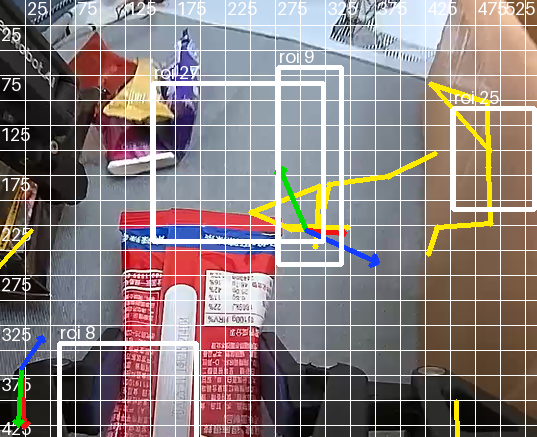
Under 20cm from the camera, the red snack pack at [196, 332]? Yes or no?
yes
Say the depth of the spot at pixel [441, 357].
~17.7cm
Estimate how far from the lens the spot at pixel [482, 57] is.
~21.1cm
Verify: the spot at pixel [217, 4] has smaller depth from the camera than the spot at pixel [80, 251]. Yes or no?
no
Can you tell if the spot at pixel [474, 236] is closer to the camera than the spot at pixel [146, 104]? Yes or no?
yes
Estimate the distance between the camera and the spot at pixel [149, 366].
~12.8cm
